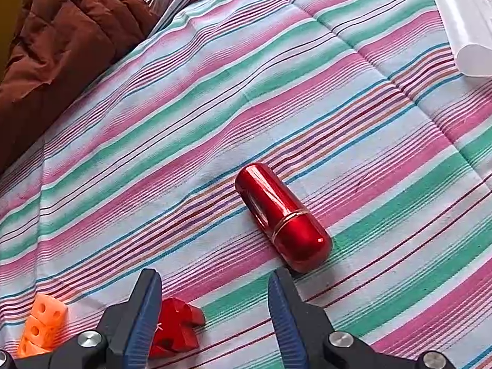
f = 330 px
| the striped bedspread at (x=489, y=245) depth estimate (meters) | 0.125 |
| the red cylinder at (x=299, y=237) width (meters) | 0.025 |
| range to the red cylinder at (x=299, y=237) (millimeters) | 158 |
